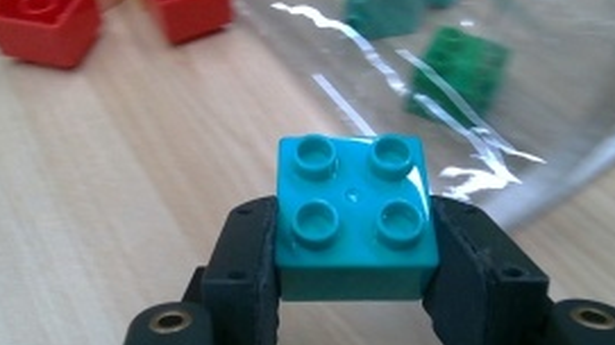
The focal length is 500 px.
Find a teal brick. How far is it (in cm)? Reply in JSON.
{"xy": [468, 60], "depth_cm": 18.9}
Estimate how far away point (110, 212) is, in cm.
16.7
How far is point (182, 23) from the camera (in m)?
0.207
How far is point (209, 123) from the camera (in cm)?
19.2
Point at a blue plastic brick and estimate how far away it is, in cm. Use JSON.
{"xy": [355, 228], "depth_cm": 9.1}
